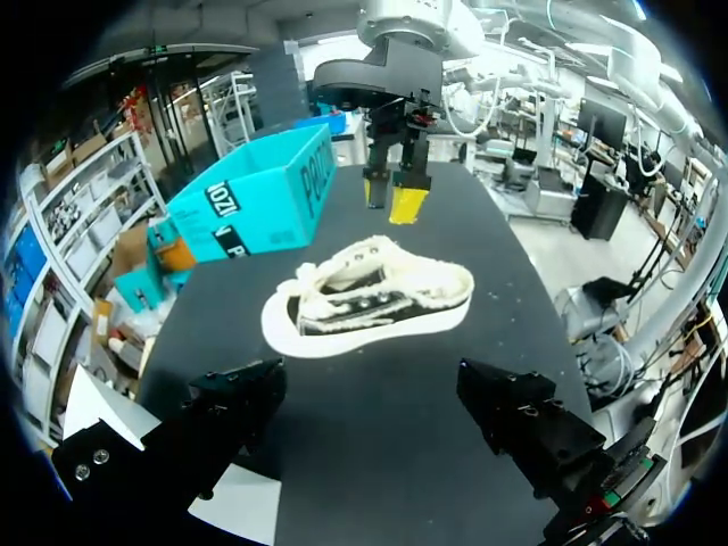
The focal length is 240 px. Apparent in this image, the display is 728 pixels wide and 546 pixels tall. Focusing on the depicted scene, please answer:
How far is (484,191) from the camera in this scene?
0.53m

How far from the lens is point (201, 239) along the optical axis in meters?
0.39

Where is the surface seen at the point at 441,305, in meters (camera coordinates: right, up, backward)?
(0.078, -0.028, -0.257)

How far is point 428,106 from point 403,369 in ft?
0.87

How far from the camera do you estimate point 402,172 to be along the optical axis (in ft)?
0.61

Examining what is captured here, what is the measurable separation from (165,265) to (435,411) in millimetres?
1850

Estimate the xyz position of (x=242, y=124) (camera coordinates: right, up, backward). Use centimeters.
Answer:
(-195.9, 237.4, -272.2)

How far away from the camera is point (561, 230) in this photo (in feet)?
5.09

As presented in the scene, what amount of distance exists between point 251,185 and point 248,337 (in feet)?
0.76

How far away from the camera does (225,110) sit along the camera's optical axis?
8.541 feet

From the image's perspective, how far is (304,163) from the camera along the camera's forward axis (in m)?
0.39

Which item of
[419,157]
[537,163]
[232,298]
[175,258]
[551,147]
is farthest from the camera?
[537,163]

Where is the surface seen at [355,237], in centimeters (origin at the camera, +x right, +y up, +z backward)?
(-2.8, 7.8, -43.4)

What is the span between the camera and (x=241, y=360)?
10.94 inches

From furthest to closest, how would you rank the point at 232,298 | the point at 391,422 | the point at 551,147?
the point at 551,147 > the point at 232,298 > the point at 391,422

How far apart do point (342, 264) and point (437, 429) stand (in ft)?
0.67

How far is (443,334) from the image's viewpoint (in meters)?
0.28

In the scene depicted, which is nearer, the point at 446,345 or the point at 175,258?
the point at 446,345

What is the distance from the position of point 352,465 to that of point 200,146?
432.9 cm

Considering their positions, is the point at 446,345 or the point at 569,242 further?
the point at 569,242

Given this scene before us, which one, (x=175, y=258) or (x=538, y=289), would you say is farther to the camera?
(x=175, y=258)

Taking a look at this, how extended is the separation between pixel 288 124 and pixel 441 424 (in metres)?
1.64

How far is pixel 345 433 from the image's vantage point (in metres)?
0.21
